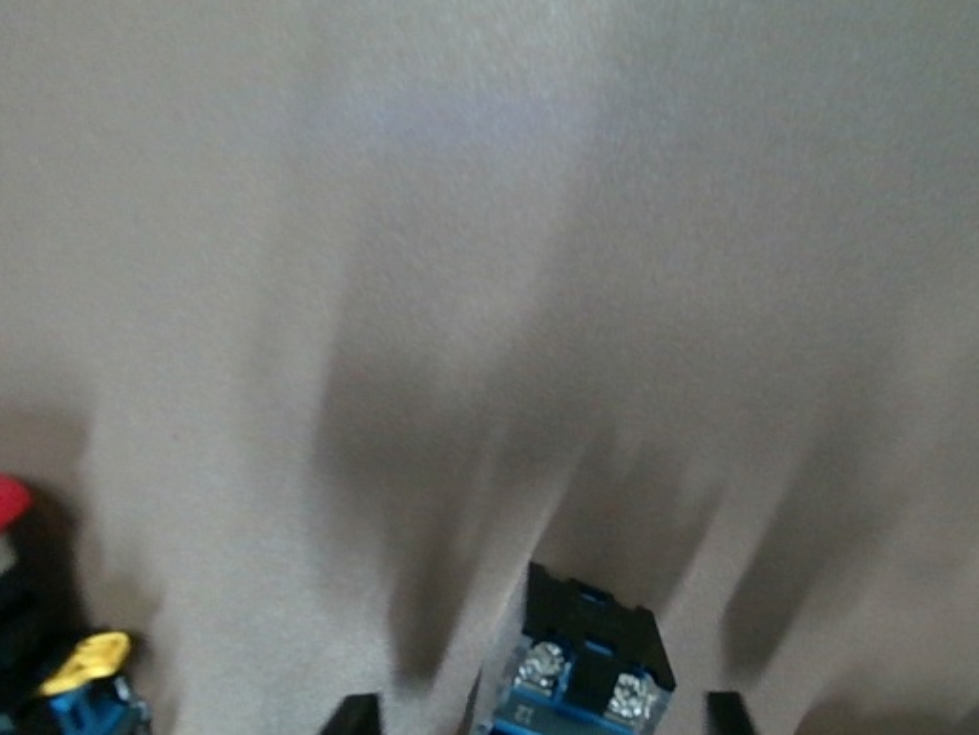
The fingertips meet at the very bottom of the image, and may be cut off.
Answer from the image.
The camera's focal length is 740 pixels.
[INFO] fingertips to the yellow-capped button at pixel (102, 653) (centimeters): 8.6 left / 2.2 up / 1.6 back
